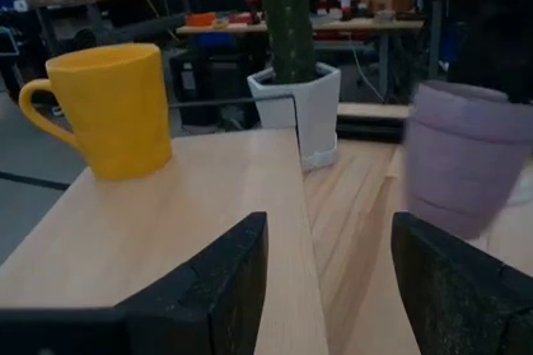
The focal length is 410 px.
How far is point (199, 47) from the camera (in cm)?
310.5
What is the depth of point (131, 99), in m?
0.319
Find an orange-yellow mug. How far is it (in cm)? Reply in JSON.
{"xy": [106, 80], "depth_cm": 30.3}
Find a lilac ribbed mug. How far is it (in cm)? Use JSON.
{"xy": [472, 135], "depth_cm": 27.8}
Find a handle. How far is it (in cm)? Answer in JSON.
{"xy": [40, 84], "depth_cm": 32.1}
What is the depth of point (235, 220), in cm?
28.5
